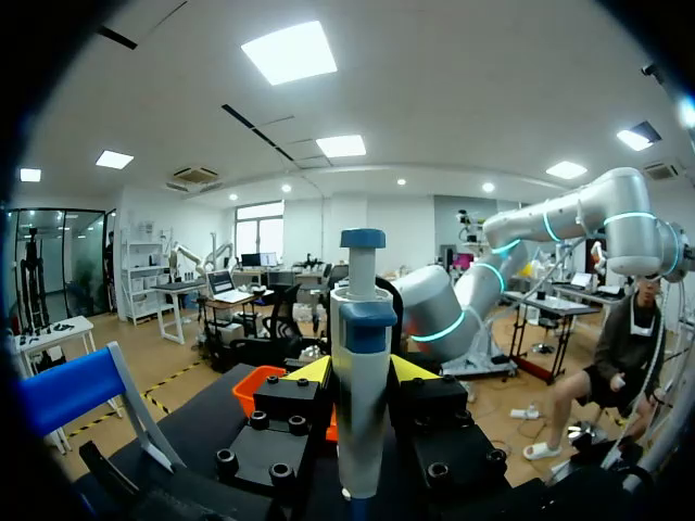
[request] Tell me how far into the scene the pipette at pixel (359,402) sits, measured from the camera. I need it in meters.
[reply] 0.093 m
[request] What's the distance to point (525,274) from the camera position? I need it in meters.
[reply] 3.617 m
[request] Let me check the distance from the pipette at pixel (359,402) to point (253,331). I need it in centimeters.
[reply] 275.6 cm
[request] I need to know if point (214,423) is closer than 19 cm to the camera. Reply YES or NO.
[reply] NO
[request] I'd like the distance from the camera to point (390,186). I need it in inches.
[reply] 178.5 in
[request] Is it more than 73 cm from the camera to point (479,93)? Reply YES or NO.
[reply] YES
